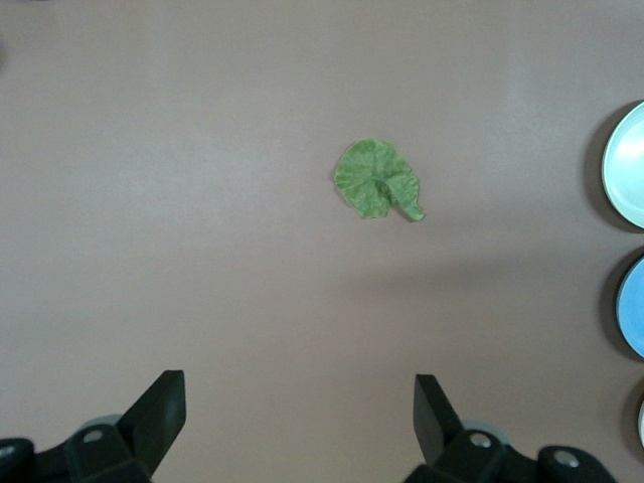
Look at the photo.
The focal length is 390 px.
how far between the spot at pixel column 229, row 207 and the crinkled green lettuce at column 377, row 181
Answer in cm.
22.7 cm.

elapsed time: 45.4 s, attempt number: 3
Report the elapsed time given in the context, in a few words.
45.4 s

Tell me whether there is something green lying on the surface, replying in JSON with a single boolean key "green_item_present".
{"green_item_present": true}

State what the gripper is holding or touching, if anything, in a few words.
Nothing

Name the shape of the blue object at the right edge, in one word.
Round

